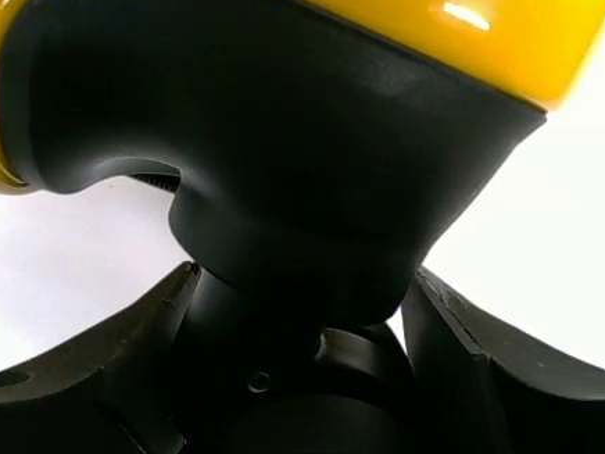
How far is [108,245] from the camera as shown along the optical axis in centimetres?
30.7

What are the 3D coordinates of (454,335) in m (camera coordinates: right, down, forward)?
(0.026, 0.019, 0.095)

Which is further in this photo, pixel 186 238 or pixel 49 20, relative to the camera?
pixel 186 238

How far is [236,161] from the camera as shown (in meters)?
0.086

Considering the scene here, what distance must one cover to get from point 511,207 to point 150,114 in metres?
0.251

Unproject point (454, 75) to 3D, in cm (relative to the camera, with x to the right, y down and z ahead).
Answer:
(2.2, -2.2, 7.7)

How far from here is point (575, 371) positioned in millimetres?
76

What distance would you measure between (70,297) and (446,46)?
294mm

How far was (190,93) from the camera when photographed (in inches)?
3.16

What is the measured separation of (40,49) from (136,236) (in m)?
0.236

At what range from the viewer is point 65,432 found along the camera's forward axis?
64mm

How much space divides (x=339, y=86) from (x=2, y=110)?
0.051 m

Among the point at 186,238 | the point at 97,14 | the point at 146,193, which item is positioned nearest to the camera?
the point at 97,14

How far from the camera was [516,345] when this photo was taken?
3.53 inches

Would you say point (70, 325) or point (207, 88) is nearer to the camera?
point (207, 88)

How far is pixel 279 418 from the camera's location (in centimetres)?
9.2

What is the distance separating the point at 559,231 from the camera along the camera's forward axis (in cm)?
29.7

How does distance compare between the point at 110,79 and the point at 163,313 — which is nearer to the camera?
the point at 110,79

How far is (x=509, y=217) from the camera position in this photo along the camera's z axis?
0.296 metres

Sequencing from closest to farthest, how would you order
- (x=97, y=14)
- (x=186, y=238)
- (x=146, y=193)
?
(x=97, y=14) < (x=186, y=238) < (x=146, y=193)

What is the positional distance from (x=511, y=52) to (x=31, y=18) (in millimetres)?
68

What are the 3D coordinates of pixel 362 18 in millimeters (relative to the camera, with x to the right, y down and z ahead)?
(8, -28, 73)

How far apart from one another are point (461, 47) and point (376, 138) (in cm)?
1.8
